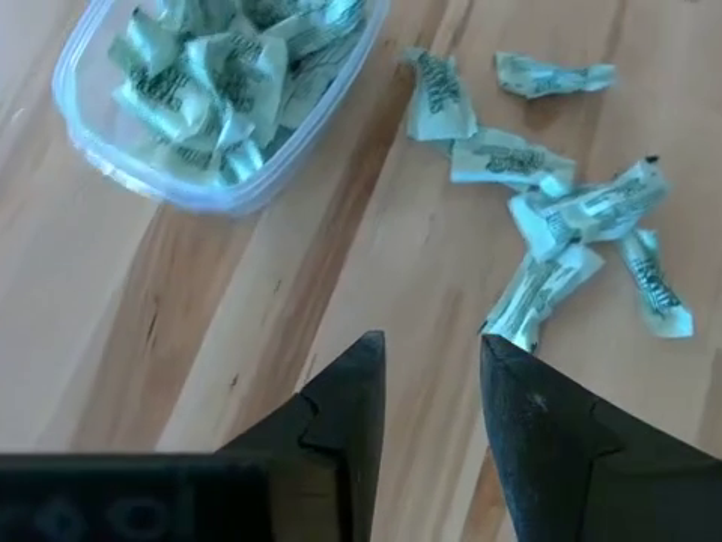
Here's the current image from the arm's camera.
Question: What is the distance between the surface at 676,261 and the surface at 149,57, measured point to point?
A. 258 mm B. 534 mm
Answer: A

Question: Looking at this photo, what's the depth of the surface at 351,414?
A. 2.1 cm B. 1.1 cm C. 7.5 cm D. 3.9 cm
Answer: C

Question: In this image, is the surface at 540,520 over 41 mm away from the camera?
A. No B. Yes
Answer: B

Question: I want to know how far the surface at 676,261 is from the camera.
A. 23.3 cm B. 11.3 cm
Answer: A

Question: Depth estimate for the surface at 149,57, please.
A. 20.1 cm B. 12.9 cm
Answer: A

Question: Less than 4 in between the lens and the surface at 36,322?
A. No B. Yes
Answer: A

